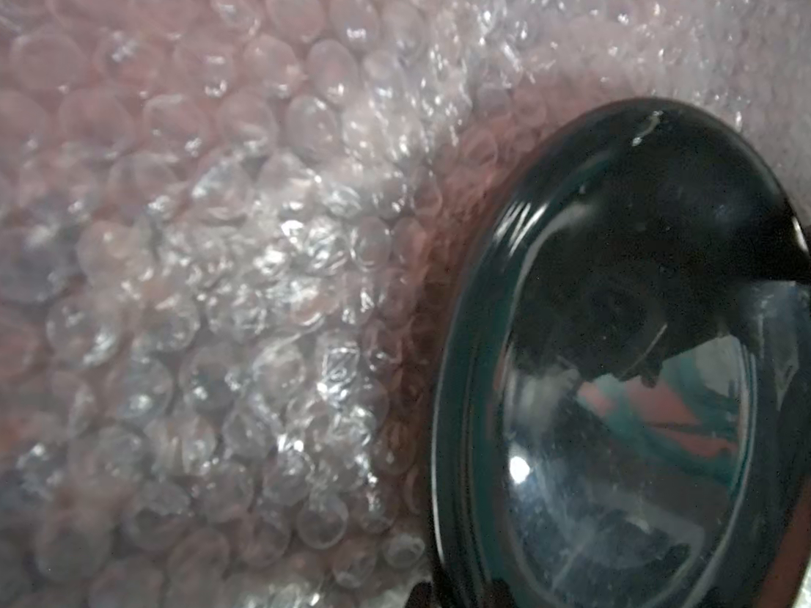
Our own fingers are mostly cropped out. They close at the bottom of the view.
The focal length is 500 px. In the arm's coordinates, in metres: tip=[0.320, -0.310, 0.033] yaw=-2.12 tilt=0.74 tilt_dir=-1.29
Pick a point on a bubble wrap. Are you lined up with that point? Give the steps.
Bubble wrap: at (143, 136)
Where the gripper would land, going straight down: (457, 605)
Offset right in the picture ≈ -0.054 m
Offset up in the picture ≈ 0.080 m
Picture right, in the arm's axes = (cos(yaw), sin(yaw)) = (cos(-2.12), sin(-2.12)) = (-0.522, -0.853)
Picture up, in the arm's axes = (-sin(yaw), cos(yaw)) = (0.853, -0.522)
Move = offset right × picture right + offset up × picture up = -0.054 × (-0.522, -0.853) + 0.080 × (0.853, -0.522) = (0.096, 0.004) m
Target = tip + move = (0.320, -0.310) + (0.096, 0.004) = (0.416, -0.306) m
Length of the move = √(0.096² + 0.004²) = 0.096 m
Lined up (within 0.02 m)? 0.096 ≥ 0.02, so no
